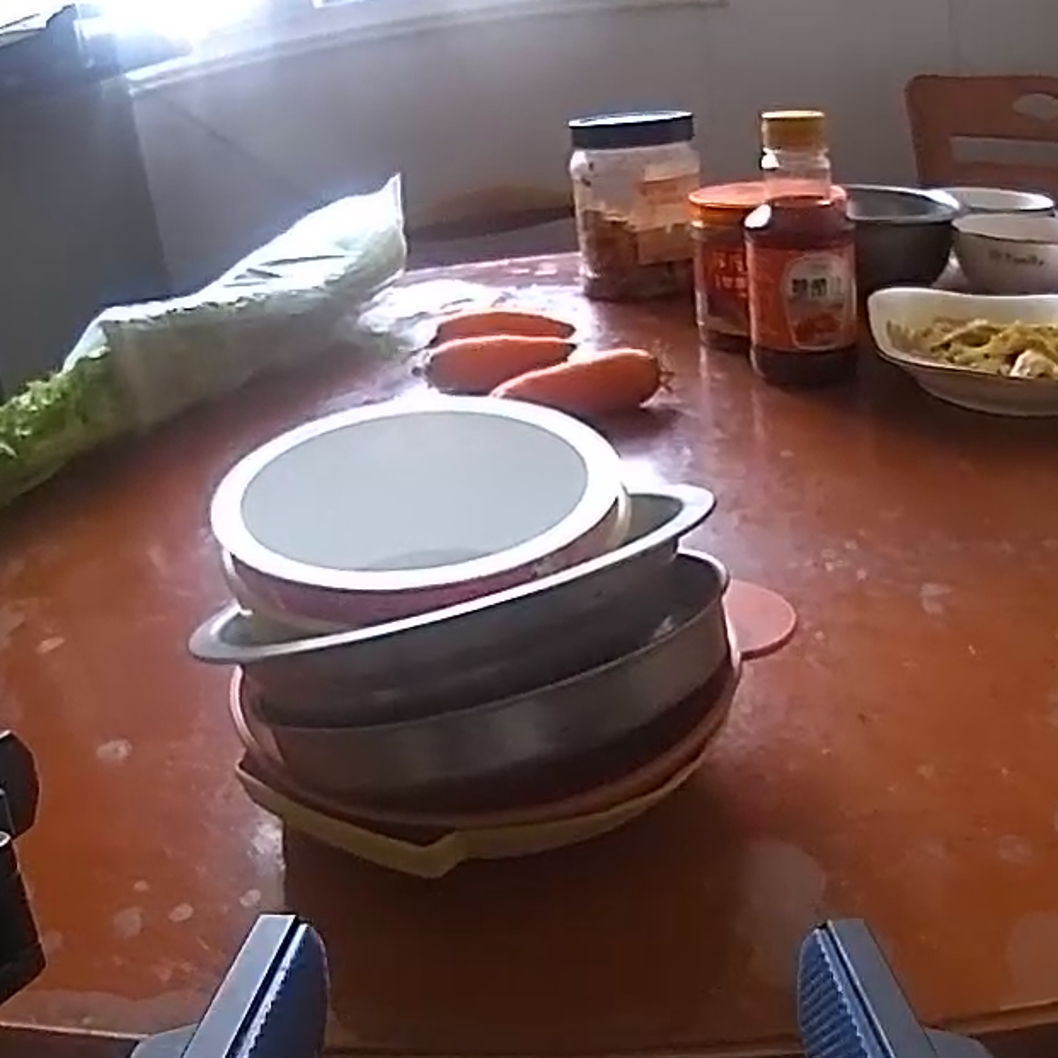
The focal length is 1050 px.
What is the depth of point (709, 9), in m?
1.347
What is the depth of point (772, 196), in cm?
53.7
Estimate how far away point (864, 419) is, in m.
0.521
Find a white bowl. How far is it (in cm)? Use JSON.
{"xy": [419, 511], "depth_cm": 30.7}
